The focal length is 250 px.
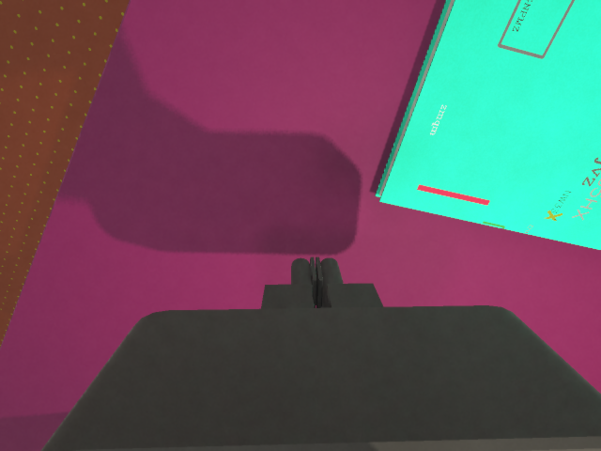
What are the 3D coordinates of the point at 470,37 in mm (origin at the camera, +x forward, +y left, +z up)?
(114, -78, 87)

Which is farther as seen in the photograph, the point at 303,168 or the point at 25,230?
the point at 25,230

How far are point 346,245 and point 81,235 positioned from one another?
0.625ft

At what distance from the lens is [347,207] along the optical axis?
0.16 m

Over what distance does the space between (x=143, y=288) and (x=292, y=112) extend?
6.95 inches

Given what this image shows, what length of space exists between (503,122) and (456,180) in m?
0.04

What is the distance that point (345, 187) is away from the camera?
0.16 metres

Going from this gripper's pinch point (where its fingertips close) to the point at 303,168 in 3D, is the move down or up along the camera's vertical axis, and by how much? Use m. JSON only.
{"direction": "up", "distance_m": 0.062}

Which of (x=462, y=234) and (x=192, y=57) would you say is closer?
(x=192, y=57)

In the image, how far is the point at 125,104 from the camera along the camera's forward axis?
0.14 m

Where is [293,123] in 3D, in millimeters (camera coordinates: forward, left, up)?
(143, 4, 59)

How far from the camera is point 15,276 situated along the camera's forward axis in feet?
3.18

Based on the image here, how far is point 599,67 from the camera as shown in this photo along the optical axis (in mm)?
118

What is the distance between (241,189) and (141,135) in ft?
0.22

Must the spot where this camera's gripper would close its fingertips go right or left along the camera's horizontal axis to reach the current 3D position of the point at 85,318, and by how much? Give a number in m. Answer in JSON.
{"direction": "left", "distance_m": 0.193}

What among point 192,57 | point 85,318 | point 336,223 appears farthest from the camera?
point 85,318

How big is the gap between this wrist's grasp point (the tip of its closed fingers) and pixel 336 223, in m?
0.05

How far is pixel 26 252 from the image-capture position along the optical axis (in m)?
0.92

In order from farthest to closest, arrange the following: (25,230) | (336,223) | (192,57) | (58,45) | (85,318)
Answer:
(25,230), (58,45), (85,318), (336,223), (192,57)

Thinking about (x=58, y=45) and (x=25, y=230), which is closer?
(x=58, y=45)

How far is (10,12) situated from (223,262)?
967mm

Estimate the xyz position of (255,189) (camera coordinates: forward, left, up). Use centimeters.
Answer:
(16.0, 2.9, 2.3)

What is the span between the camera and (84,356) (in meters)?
0.23

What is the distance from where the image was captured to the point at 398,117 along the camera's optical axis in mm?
140

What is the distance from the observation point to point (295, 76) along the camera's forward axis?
133mm

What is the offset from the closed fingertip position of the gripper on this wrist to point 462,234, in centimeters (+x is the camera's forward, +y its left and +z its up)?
(3.3, -10.4, 2.1)

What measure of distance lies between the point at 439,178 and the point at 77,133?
98.1 cm
